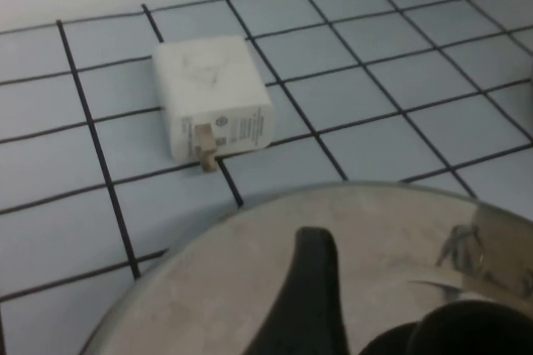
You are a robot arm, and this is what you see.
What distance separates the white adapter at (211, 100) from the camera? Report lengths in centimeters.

about 26.0 cm

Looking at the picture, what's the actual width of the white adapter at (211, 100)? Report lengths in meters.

about 0.046 m

